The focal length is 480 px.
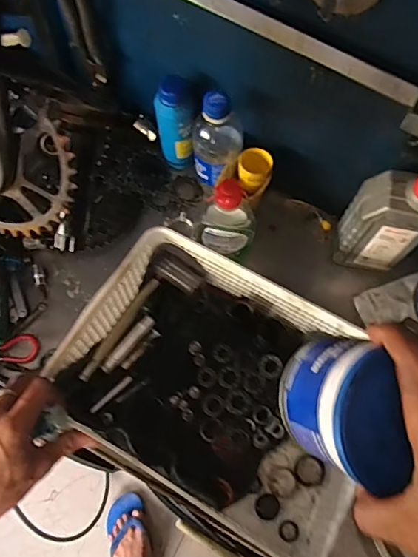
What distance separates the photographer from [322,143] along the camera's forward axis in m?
0.58

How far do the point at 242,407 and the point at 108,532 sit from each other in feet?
2.95

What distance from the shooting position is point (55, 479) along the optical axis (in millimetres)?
1319

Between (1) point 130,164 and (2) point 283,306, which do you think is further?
(1) point 130,164

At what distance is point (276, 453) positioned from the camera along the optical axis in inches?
21.59

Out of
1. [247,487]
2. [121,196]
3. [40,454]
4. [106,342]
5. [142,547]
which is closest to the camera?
[40,454]

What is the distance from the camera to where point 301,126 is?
577 mm

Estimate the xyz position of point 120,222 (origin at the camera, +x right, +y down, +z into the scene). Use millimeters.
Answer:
(-121, -77, 653)

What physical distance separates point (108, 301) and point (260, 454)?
0.25 metres

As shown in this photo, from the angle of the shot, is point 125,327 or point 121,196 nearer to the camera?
point 125,327

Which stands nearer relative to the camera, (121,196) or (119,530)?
(121,196)

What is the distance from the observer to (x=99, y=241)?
64.3cm

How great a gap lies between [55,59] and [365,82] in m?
0.43

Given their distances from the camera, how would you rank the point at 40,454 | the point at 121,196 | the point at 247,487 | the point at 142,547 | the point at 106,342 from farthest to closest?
the point at 142,547, the point at 121,196, the point at 106,342, the point at 247,487, the point at 40,454

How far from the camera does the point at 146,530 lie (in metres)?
1.25

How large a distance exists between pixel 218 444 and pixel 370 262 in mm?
297

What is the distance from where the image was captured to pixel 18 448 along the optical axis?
0.42 metres

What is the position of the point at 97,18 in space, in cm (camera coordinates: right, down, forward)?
(-13.4, -31.2, 57.7)

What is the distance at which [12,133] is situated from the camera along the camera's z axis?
35.6cm

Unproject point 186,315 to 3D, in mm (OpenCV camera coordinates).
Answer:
(-29, 46, 596)

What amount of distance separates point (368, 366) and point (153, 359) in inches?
12.53

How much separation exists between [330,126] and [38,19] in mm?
392

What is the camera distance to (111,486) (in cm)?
129.5
